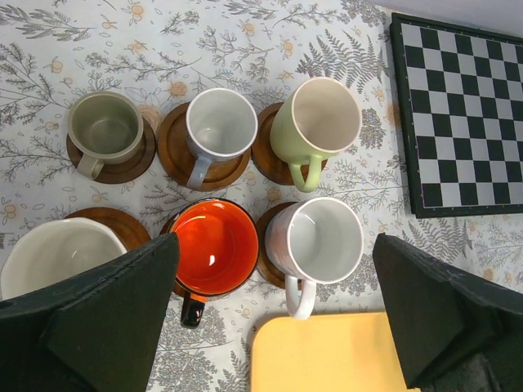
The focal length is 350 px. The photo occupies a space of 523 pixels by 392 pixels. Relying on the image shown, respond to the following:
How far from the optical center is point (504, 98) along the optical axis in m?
0.57

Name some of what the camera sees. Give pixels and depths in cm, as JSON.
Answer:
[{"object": "pinkish cup", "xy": [56, 255], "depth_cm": 31.6}, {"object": "pale green cup", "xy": [321, 118], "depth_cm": 41.7}, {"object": "orange-red cup", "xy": [213, 247], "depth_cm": 40.4}, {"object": "white cup", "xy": [324, 241], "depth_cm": 43.3}, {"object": "blue-grey cup", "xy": [219, 124], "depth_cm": 40.5}, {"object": "grey-brown cup", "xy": [105, 124], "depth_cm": 38.5}]

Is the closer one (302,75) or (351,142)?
(351,142)

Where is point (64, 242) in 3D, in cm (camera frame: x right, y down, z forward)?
(-17.7, 4.2, 32.4)

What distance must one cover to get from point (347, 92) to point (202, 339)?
0.32m

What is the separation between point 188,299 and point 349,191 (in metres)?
0.26

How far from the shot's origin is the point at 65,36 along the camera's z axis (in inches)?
15.82

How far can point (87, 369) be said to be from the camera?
82 millimetres

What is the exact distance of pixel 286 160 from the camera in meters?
0.43

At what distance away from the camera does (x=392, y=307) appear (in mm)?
122

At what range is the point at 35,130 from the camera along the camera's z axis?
38.0cm

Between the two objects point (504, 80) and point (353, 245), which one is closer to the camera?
point (353, 245)

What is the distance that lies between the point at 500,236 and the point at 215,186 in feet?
1.55

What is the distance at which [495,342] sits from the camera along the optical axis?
0.06 metres

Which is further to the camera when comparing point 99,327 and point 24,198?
point 24,198

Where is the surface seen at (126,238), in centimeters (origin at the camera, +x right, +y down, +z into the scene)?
(-14.2, 4.5, 37.7)

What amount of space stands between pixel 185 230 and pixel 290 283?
0.436 feet

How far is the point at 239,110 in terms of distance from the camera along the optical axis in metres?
0.36
